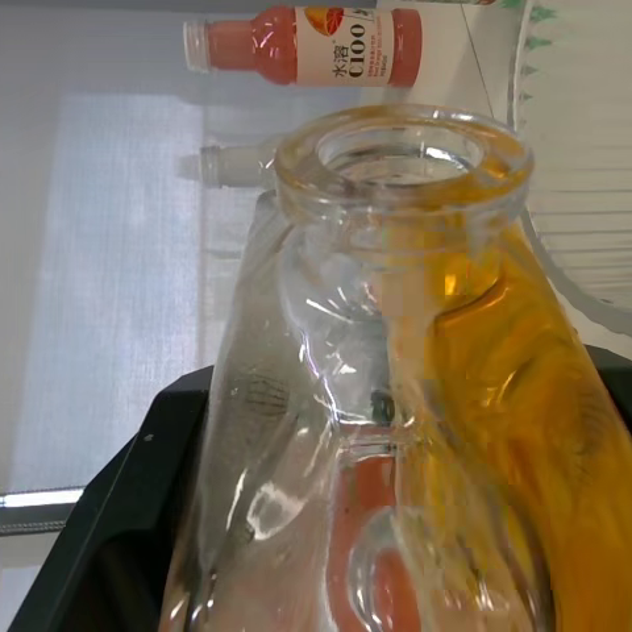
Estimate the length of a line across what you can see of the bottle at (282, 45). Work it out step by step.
Physical span ≈ 20.4 cm
Edges: (184, 44), (421, 48)
Span in pixels = √((421 − 184)² + (48 − 44)²) = 237 px
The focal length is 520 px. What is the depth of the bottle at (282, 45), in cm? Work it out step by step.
Depth = focal length × physical span / span in pixels = 520 × 20.4 / 237 = 44.8 cm
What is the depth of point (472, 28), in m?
0.33
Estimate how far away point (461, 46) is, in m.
0.35
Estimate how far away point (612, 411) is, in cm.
6.8
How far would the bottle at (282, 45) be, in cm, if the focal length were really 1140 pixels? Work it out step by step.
Depth = focal length × physical span / span in pixels = 1140 × 20.4 / 237 = 98.1 cm
